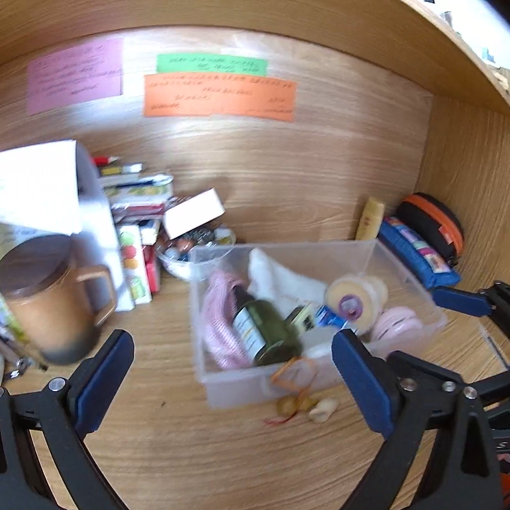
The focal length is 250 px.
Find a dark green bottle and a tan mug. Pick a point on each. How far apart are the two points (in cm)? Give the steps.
Dark green bottle: pixel (270, 339), depth ≈ 16.7 cm
Tan mug: pixel (38, 279), depth ≈ 15.6 cm
Offset across the image ≈ 18.8 cm
Depth offset = 16.7 − 15.6 = 1.1 cm
Straight-line distance = √(offset across the image² + depth offset²) = √(18.8² + 1.1²) = 18.8 cm
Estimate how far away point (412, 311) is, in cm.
21.7
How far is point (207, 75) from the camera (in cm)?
25.4
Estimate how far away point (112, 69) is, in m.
0.218
